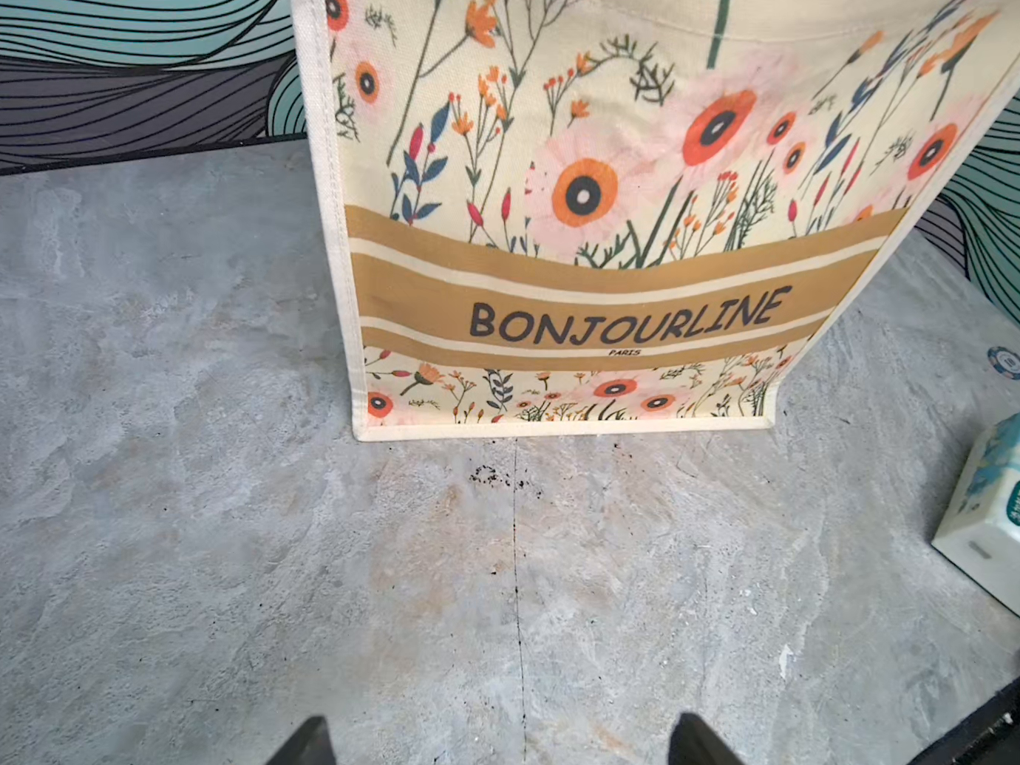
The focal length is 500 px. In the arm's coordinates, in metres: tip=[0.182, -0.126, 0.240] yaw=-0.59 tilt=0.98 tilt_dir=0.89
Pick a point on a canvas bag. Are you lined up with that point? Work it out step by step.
Canvas bag: pixel (622, 185)
Going straight down, the gripper lands at: (449, 737)
Offset right in the picture ≈ 0.065 m
Offset up in the picture ≈ 0.221 m
Picture right, in the arm's axes = (cos(yaw), sin(yaw)) = (cos(-0.59), sin(-0.59)) = (0.831, -0.556)
Picture up, in the arm's axes = (-sin(yaw), cos(yaw)) = (0.556, 0.831)
Move = offset right × picture right + offset up × picture up = 0.065 × (0.831, -0.556) + 0.221 × (0.556, 0.831) = (0.177, 0.148) m
Target = tip + move = (0.182, -0.126) + (0.177, 0.148) = (0.359, 0.022) m
Length of the move = √(0.177² + 0.148²) = 0.231 m
Lined up (within 0.02 m)? 0.231 ≥ 0.02, so no
